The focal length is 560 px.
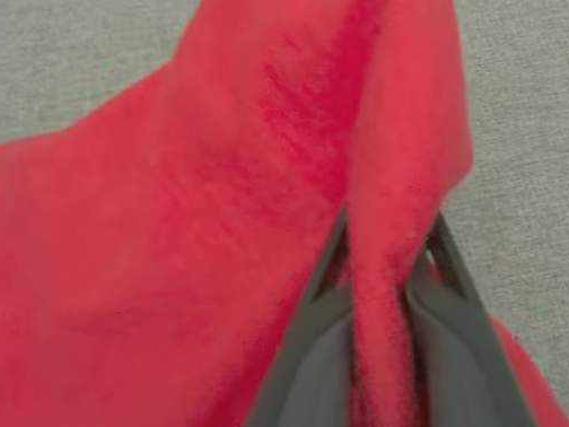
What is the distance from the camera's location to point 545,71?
17.7 centimetres

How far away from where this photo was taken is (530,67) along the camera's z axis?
0.18 m

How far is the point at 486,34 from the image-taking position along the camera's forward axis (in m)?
0.18

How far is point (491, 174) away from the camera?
0.17 meters

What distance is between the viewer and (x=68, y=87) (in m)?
0.19

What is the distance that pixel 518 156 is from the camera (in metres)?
0.17

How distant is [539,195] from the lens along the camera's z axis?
6.44 inches

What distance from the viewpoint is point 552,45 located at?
0.593ft

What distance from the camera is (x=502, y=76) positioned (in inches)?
6.97
